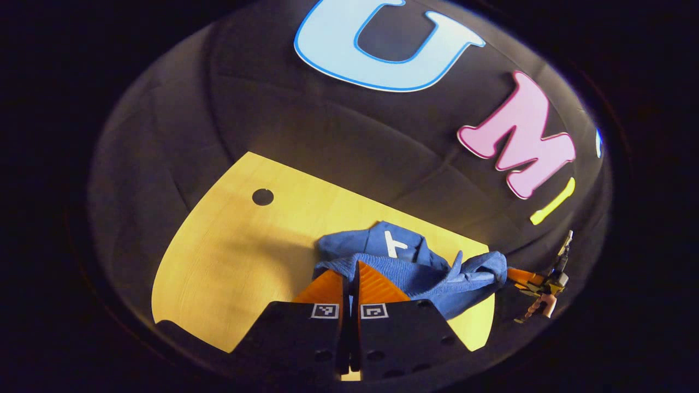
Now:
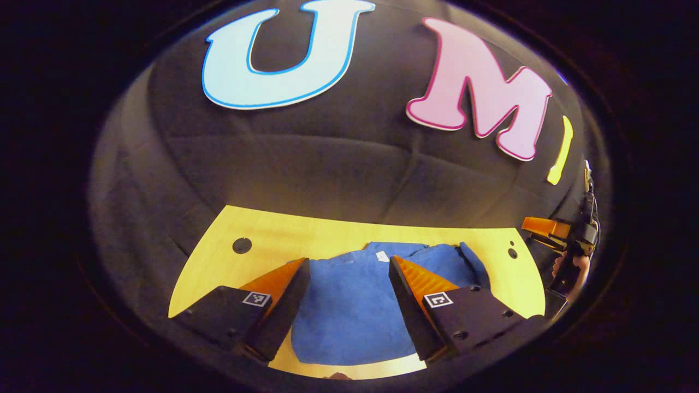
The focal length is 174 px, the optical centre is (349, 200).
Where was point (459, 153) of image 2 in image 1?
[477, 174]
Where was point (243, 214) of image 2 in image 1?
[265, 165]
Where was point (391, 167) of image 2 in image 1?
[423, 166]
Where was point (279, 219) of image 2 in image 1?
[298, 180]
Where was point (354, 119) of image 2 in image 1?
[417, 121]
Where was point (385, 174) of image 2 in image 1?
[415, 170]
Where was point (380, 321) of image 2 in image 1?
hidden
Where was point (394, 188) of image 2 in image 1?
[416, 182]
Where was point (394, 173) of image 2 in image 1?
[422, 171]
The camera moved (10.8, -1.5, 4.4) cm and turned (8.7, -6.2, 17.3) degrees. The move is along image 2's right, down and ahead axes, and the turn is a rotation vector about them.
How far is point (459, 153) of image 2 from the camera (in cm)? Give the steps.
Match in image 1: (477, 174)
Lens distortion: too large to triangulate
Depth ~ 30.1 cm
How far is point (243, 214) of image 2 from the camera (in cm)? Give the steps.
Match in image 1: (265, 165)
Lens distortion: too large to triangulate
Depth ~ 50.1 cm
